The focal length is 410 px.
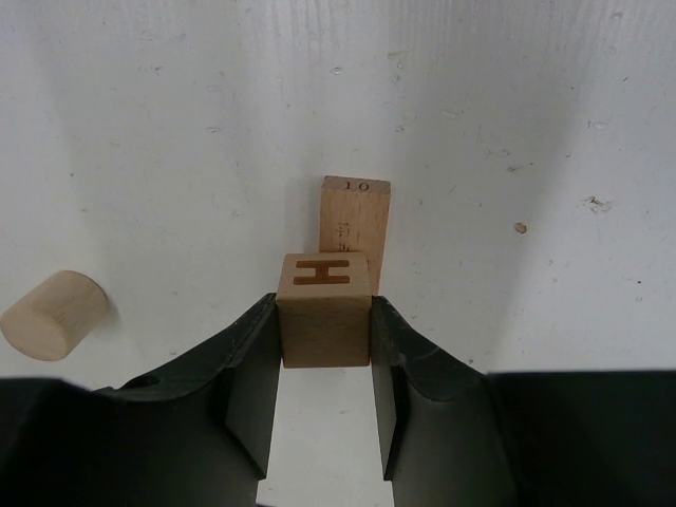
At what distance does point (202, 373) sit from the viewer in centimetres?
8.0

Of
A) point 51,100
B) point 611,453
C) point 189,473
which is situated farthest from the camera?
point 51,100

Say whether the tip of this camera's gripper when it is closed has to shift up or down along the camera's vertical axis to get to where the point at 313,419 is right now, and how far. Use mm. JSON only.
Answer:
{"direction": "down", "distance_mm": 72}

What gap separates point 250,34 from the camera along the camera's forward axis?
0.435 ft

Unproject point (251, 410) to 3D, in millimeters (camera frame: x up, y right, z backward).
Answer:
(-36, -21, -98)

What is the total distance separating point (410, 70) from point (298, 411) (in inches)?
6.92

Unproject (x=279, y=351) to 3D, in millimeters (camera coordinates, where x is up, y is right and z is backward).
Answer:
(-30, -20, -137)

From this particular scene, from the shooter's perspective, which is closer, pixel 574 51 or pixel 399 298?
pixel 574 51

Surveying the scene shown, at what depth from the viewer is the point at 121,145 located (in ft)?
0.511

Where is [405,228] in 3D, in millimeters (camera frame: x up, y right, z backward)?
(12, 25, -163)

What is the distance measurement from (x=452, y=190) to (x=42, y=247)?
17.9 cm

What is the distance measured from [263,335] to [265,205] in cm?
6.8

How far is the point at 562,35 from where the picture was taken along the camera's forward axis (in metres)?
0.125

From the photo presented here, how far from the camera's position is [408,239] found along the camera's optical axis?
0.165m

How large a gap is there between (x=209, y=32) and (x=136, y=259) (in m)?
0.101

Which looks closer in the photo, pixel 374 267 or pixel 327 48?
pixel 327 48

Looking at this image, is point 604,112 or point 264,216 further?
point 264,216

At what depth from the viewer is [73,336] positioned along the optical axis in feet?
0.573

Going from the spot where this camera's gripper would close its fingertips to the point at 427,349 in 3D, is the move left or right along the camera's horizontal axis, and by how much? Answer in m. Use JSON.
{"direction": "right", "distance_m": 0.025}

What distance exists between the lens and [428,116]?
14.1 centimetres

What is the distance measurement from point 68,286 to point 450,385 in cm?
17.7

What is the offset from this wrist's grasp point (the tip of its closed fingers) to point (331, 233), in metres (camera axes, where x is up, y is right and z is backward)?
(0.026, 0.002, -0.003)

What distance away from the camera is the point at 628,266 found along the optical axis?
6.39 inches

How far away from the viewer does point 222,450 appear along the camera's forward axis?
2.94 inches

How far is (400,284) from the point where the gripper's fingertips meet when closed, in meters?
0.042

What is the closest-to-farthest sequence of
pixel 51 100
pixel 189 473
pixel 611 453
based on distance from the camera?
pixel 611 453, pixel 189 473, pixel 51 100

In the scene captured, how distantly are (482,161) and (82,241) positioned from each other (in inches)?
6.66
